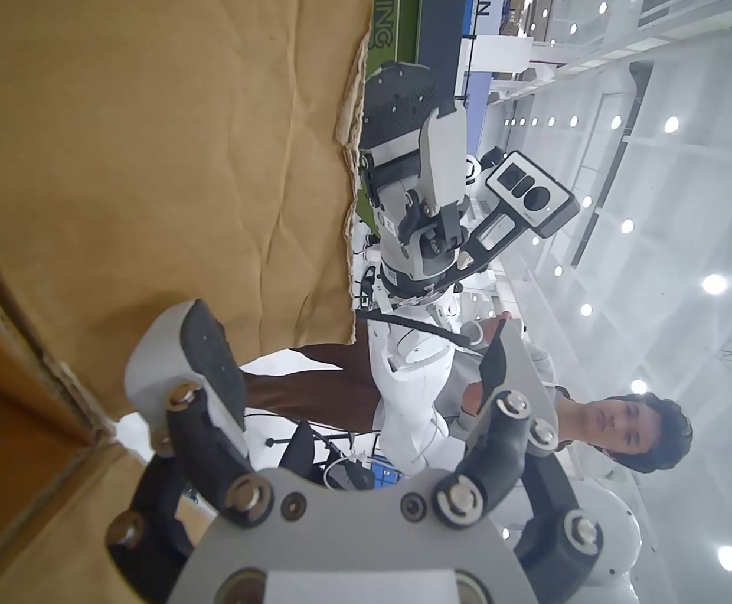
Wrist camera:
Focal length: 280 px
[request] What's the distance to the surface at 524,397 from the camera position (metres)?
[reply] 0.08 metres
[request] What's the distance to the surface at 639,316 from the camera position (metres)?
[reply] 3.73 metres
[request] What's the distance to the surface at 646,359 from the camera position (metres)?
[reply] 3.57 metres
[request] What's the distance to the surface at 407,262 from the camera position (metres)?
[reply] 0.21 metres
[request] What's the distance to the surface at 631,386 from the camera position (metres)?
[reply] 3.69 metres
[request] What's the distance to the surface at 577,124 from the camera position (metres)?
[reply] 4.96 metres
